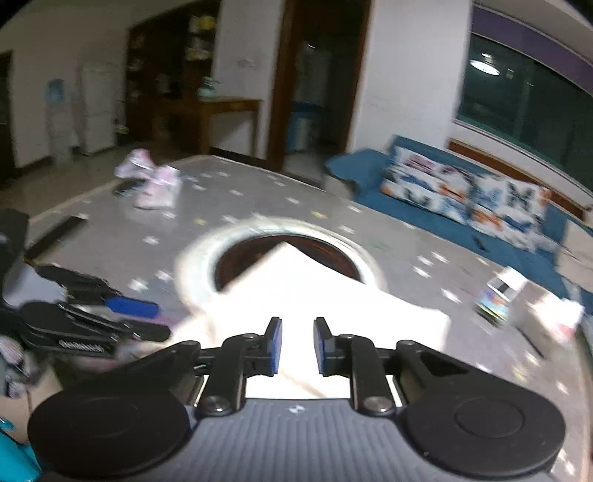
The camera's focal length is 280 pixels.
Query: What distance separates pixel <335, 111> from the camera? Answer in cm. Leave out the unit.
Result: 361.9
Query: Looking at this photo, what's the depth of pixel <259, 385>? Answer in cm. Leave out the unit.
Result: 25.4
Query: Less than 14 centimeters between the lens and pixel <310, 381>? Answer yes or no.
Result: No
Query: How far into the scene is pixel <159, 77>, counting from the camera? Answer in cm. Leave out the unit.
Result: 313.3
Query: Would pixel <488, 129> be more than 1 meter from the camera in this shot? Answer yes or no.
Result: Yes
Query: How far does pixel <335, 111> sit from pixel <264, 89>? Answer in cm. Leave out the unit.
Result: 164.9
